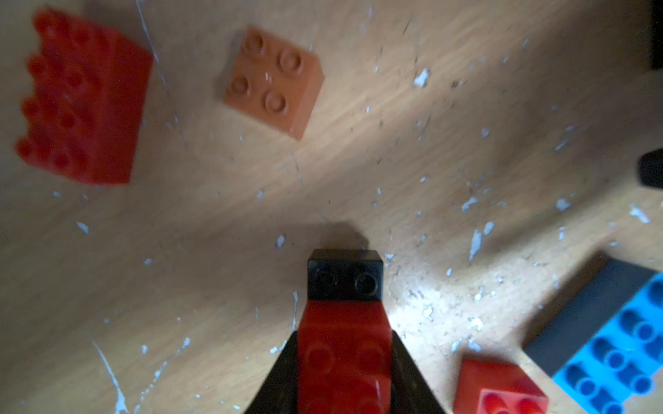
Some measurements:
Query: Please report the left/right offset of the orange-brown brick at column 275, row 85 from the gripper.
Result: 2.6 centimeters left
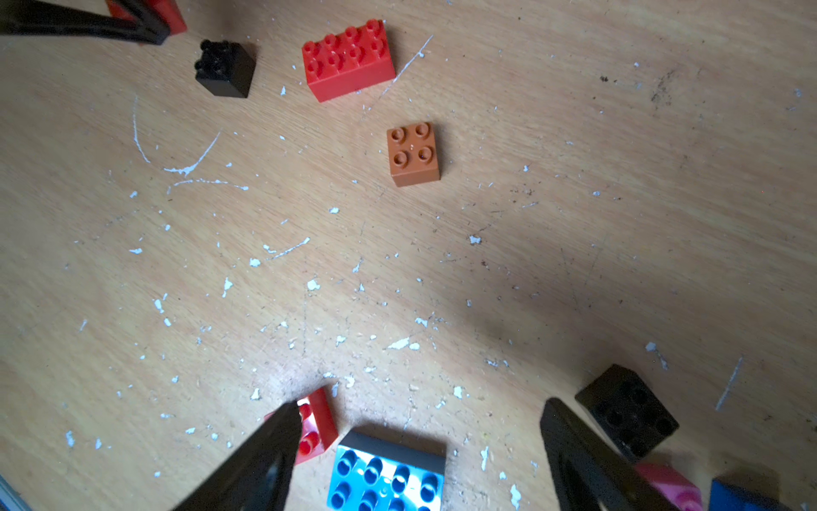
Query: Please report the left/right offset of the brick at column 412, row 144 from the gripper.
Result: 0.2 centimeters left
